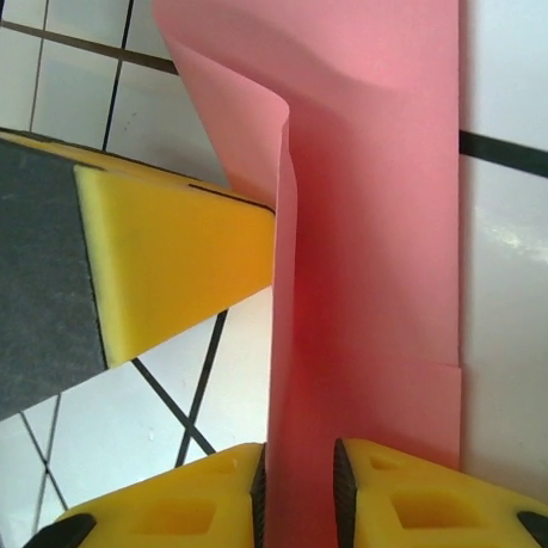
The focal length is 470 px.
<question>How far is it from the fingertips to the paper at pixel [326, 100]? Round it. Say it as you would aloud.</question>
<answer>three inches</answer>
